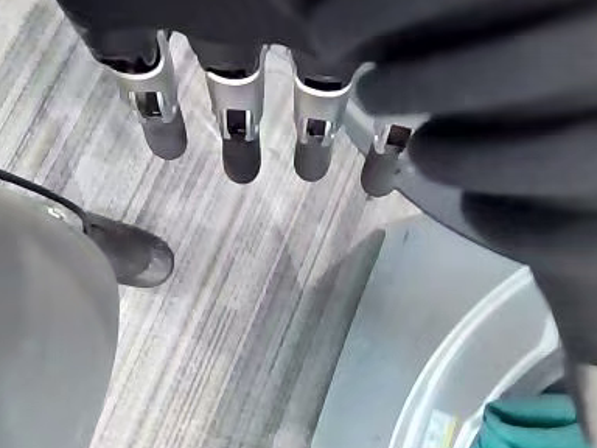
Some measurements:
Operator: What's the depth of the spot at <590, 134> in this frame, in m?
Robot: 0.069 meters
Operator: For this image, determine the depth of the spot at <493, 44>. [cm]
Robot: 6.1 centimeters
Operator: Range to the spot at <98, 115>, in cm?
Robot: 57.9 centimeters
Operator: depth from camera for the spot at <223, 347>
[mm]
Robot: 603 millimeters
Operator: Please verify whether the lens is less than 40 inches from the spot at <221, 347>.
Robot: Yes
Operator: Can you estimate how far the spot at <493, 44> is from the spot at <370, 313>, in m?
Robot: 0.579 meters
